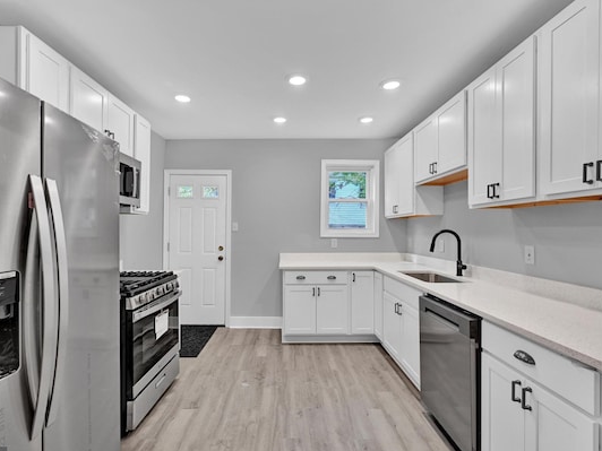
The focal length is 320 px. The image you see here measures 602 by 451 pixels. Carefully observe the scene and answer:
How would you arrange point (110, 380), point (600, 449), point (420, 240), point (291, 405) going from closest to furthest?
point (600, 449)
point (110, 380)
point (291, 405)
point (420, 240)

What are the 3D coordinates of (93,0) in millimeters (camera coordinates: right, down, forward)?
(-1121, -1213, 1735)

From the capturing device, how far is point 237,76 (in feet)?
8.57

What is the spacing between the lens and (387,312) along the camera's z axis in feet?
10.8

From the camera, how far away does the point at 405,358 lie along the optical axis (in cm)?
277

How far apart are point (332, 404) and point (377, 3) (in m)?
2.64

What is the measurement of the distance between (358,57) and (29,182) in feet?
7.04

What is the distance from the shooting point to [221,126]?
3.84m

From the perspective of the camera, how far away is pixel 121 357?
1966 mm

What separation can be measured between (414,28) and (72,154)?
6.58 feet

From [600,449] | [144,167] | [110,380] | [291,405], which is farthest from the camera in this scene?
[144,167]

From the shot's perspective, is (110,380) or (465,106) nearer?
(110,380)

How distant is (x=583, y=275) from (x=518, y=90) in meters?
1.08

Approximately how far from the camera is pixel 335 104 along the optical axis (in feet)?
10.5

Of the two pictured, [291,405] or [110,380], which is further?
[291,405]

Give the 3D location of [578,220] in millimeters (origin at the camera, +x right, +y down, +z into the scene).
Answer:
(1543, -23, 1853)

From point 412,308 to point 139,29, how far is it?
2741 millimetres

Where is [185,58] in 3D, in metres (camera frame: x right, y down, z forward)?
(-0.84, -1.20, 2.33)

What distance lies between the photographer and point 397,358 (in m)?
2.97

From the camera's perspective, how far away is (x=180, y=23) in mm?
1942

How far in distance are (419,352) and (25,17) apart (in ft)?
11.1

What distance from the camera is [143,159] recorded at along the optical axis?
3.02m
